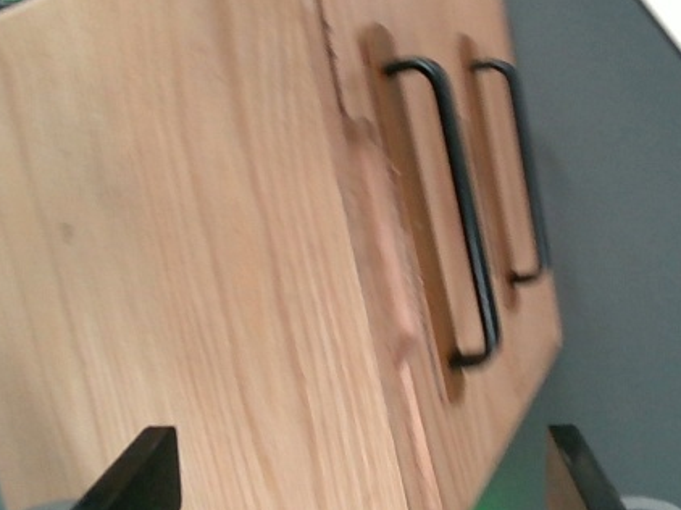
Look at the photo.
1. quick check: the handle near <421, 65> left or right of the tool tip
right
